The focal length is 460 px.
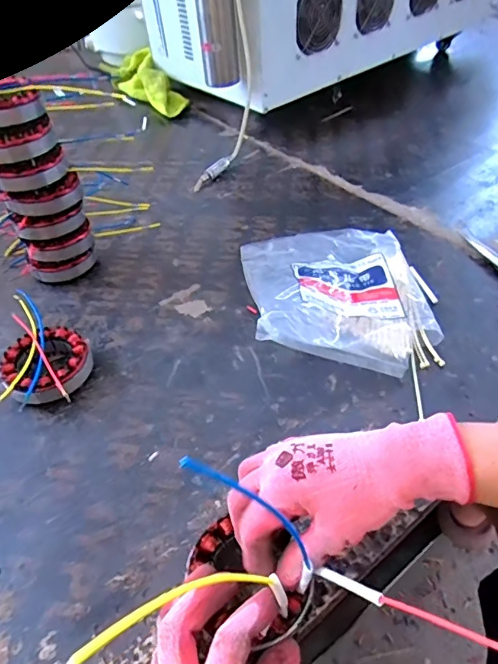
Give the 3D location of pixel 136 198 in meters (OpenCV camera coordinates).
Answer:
(-0.183, -0.216, 0.750)

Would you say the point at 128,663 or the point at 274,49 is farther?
the point at 274,49

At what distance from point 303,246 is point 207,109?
1.653ft

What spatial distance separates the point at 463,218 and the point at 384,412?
364 mm

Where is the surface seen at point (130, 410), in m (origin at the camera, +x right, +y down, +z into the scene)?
(-0.117, 0.077, 0.455)

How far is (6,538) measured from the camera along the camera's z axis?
14.65 inches

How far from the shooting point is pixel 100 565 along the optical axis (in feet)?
1.168

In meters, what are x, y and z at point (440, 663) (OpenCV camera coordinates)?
(0.312, 0.540, 0.755)

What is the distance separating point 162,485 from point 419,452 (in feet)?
0.740

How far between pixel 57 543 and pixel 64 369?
16.2 cm

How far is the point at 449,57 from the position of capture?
3.854 feet

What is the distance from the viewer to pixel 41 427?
443 millimetres

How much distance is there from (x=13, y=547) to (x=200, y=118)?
843 mm

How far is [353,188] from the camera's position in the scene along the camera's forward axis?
28.59 inches

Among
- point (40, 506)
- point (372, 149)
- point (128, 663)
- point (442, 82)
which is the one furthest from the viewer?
point (442, 82)

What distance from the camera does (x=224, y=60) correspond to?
2.585ft

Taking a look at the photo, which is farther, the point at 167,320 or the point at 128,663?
the point at 167,320

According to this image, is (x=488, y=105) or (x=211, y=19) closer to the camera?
(x=211, y=19)

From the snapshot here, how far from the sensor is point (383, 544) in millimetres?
356

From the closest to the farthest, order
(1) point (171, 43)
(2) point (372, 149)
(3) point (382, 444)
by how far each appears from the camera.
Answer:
(3) point (382, 444) → (2) point (372, 149) → (1) point (171, 43)

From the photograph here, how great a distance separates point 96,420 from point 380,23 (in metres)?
0.933

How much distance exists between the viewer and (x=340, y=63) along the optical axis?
2.973 ft

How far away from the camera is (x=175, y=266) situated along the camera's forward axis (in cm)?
61.6
